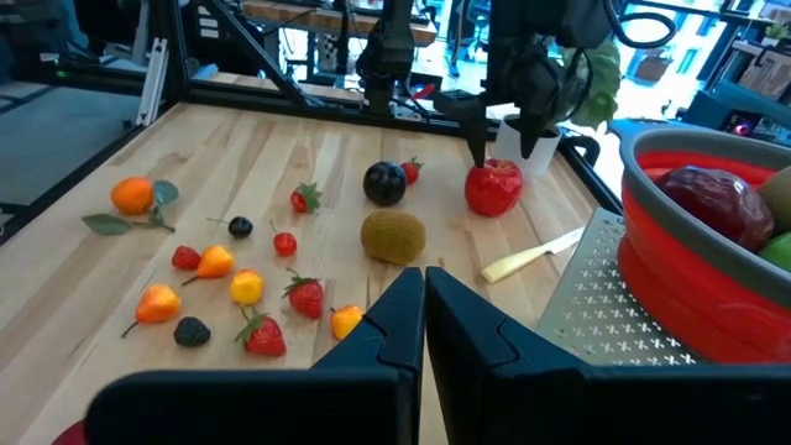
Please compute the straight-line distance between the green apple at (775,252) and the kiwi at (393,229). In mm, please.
300mm
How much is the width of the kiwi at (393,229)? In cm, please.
I'd put it at 7.1cm.
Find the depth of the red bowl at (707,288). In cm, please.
Somewhere near 18.4cm.
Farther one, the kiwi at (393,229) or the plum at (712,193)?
That's the kiwi.
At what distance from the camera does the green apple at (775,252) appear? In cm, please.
Approximately 20.5cm.
